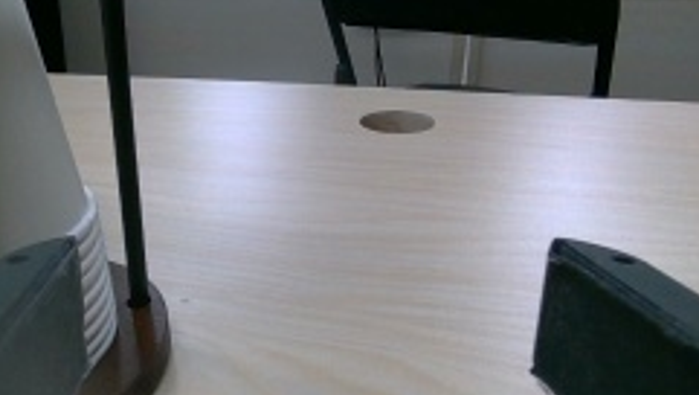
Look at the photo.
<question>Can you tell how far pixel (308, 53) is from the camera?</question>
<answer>63.0 in</answer>
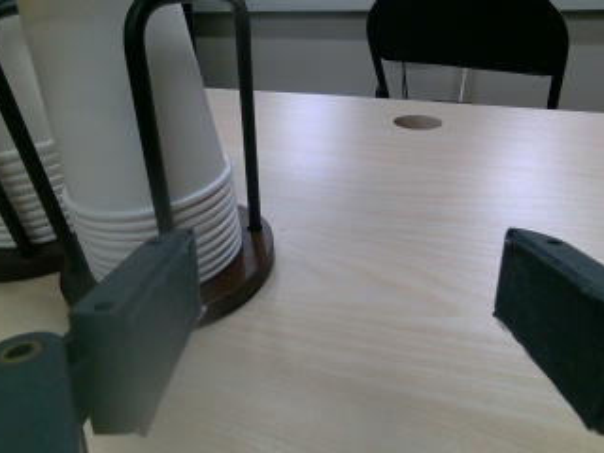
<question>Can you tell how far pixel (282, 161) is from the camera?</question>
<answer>13.6 in</answer>
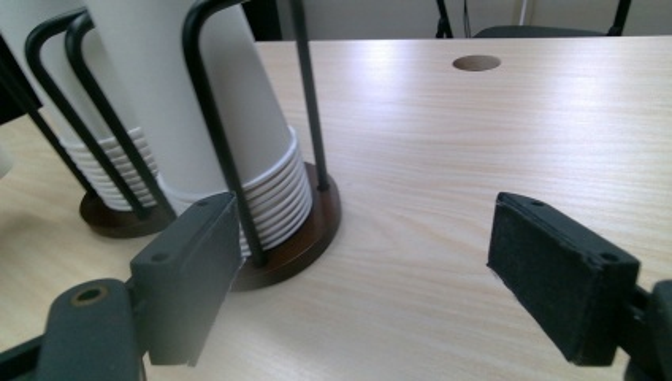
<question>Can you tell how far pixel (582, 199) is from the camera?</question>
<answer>7.7 in</answer>
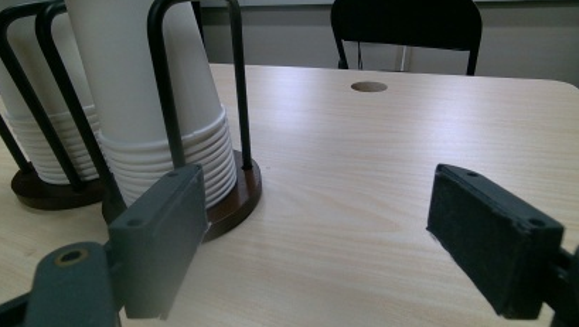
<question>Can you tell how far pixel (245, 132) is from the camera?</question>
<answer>8.7 in</answer>
